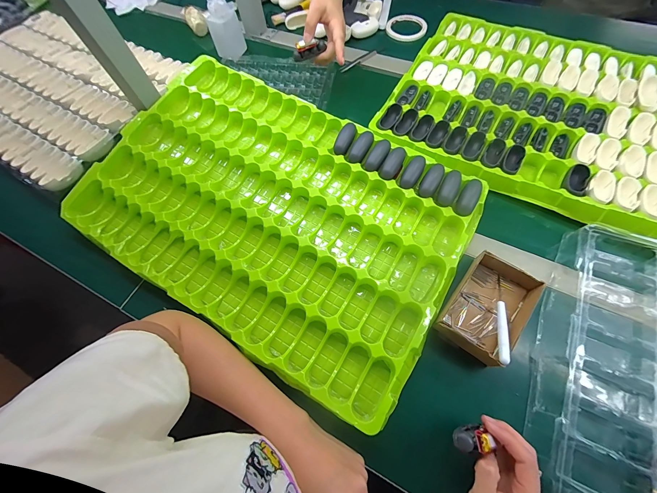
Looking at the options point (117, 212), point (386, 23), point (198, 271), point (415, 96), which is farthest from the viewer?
point (386, 23)

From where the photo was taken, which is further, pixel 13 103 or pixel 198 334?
pixel 13 103

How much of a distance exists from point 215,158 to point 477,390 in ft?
1.713

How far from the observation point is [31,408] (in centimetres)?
14.6

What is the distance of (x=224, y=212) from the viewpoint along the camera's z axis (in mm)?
439

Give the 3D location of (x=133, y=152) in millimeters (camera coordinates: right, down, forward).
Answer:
(-332, -159, 472)

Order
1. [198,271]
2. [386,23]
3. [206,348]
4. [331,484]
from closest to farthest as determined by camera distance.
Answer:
[331,484], [206,348], [198,271], [386,23]

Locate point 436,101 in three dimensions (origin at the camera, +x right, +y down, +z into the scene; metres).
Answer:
(0.208, -0.278, 0.533)

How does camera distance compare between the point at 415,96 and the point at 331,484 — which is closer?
the point at 331,484

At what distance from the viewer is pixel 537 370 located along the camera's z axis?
33.4cm

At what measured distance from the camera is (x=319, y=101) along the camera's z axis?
1.826ft

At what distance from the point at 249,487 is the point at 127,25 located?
1099 millimetres

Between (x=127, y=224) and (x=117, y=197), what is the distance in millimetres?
47

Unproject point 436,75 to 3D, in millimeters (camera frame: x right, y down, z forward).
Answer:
(215, -338, 551)

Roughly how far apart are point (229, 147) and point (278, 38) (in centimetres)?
40.9

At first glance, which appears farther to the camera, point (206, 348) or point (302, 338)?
point (302, 338)

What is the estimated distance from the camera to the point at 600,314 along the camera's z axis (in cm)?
37.5

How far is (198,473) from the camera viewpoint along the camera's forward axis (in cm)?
17.9

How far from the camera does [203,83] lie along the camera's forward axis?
536 mm

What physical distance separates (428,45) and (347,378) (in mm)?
660

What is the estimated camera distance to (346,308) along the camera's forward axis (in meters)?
0.377

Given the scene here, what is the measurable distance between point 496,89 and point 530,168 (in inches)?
7.25

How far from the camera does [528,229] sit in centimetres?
44.5
